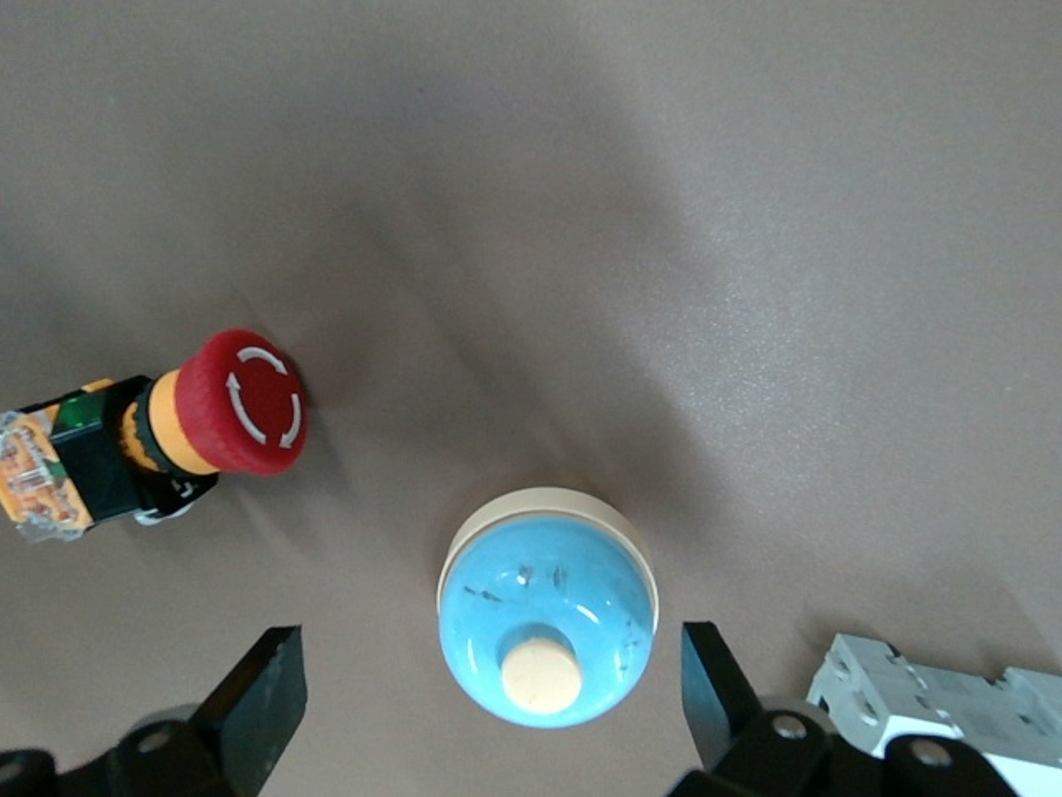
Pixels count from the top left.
[request] Moving a pointer rightward across the image, is the red button at pixel (239,405) reached after the blue bell?
[reply] no
[request] Seen by the camera, which item is not farther right, the red button at pixel (239,405) or the blue bell?
[reply] the red button
